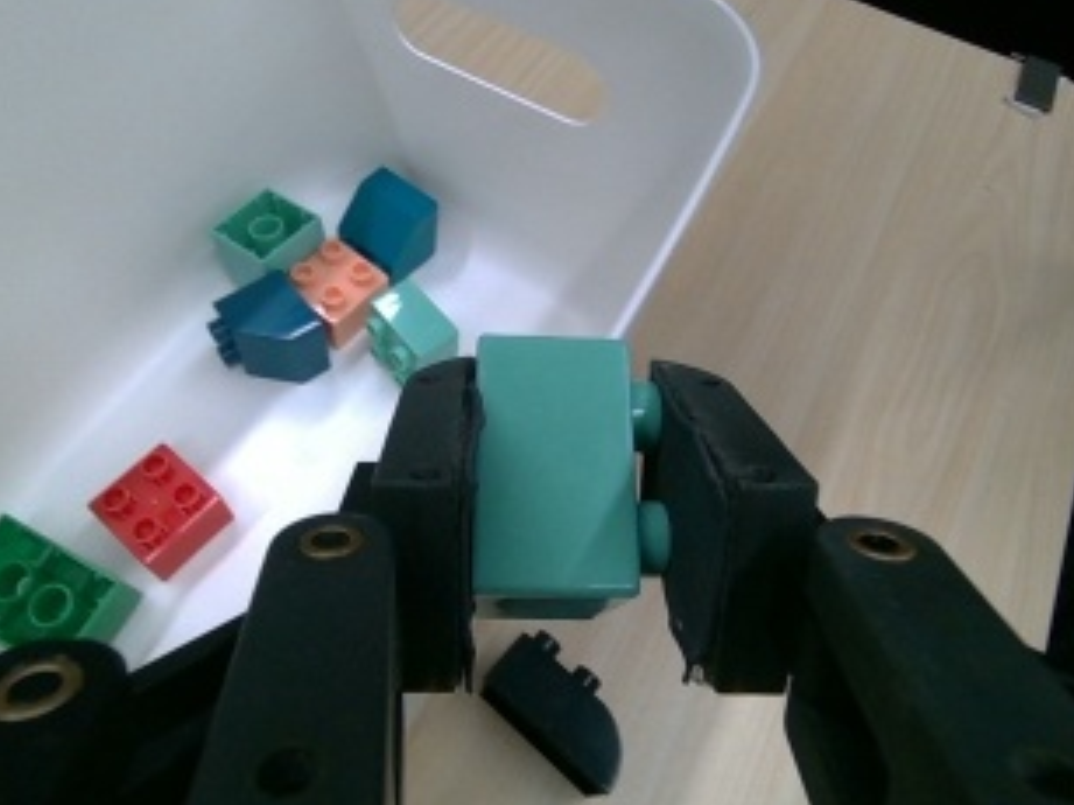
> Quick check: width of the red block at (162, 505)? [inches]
It measures about 1.2 inches.
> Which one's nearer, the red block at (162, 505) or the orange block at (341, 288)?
That's the red block.
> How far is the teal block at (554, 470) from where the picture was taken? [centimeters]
The camera is 8.3 centimeters from the teal block at (554, 470).
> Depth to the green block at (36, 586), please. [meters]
Looks like 0.233 meters.
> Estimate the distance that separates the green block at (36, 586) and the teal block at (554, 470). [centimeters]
I get 21.8 centimeters.
